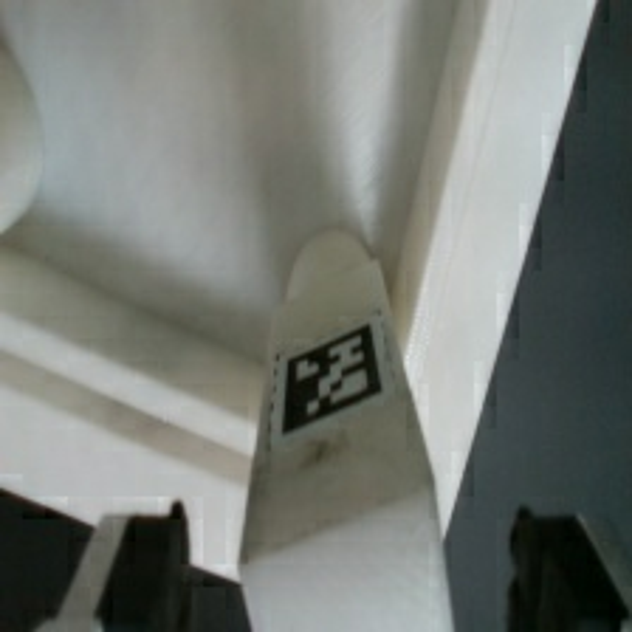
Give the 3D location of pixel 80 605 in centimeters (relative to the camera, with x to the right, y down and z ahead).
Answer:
(-3.7, 2.5, 6.8)

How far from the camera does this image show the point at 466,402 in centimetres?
13.5

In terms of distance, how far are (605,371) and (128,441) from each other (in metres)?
0.169

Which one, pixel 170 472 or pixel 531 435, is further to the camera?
pixel 531 435

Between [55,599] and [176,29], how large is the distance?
137 mm

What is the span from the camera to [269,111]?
0.143m

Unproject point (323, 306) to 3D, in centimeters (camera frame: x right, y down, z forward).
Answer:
(0.1, -0.1, 11.9)

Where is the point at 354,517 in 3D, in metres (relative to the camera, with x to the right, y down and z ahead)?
(0.005, 0.018, 0.068)

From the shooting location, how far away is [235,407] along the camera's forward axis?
0.456ft

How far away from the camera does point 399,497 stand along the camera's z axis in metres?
0.068

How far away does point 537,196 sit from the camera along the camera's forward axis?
12.3cm

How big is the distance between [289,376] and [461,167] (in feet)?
0.193

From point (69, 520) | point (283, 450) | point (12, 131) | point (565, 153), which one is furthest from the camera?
point (69, 520)

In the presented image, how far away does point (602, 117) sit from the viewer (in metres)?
0.150

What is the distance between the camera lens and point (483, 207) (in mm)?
124

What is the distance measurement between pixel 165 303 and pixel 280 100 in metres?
0.055

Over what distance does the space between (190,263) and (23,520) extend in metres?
0.091

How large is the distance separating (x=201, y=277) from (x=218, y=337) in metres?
0.013

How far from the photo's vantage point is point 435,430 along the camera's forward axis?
0.450 feet

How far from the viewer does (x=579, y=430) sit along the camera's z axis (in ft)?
0.573

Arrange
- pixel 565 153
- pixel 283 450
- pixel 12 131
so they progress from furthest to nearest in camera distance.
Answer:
pixel 565 153 → pixel 12 131 → pixel 283 450

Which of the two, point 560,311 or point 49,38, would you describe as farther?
point 560,311

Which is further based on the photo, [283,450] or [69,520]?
[69,520]
